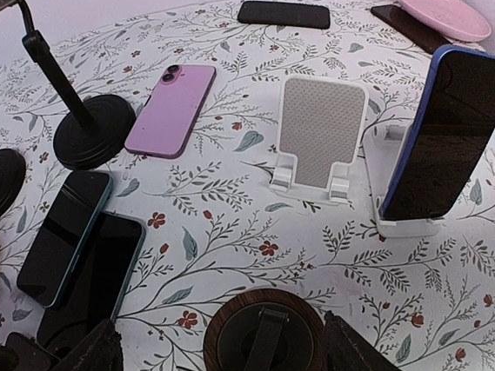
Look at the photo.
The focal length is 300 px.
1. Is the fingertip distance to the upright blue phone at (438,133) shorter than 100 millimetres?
no
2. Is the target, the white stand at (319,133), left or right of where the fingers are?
right
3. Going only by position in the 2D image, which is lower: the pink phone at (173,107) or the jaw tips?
the jaw tips
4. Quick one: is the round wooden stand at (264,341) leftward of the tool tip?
no
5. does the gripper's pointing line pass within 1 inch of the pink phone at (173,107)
no
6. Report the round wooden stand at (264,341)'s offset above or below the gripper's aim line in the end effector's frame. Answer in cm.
down: 8.4 centimetres
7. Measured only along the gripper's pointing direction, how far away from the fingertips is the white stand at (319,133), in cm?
approx. 14.7 centimetres
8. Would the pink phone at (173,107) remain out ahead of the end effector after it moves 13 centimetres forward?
yes
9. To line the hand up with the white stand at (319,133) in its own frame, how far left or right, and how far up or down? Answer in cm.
right: 7.7 centimetres, up: 3.0 centimetres
